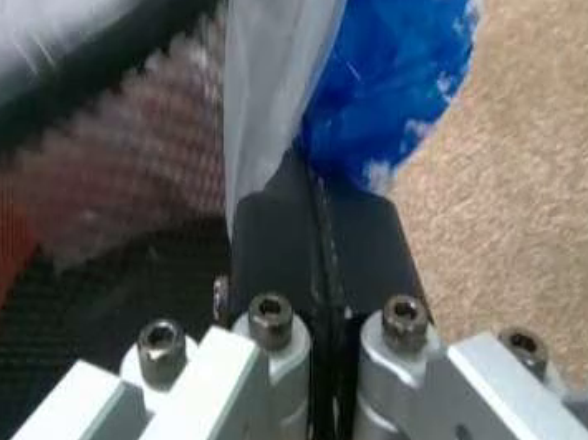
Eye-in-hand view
the spot at pixel x=534, y=124 depth:
0.396 m
the spot at pixel x=530, y=265 z distance from camera:
0.379 m
the spot at pixel x=578, y=0 → the spot at pixel x=578, y=235 length:
0.130 m
3D distance between the spot at pixel x=534, y=124 and the spot at pixel x=530, y=265:
0.077 m
the spot at pixel x=578, y=0 distance to camera:
0.390 m
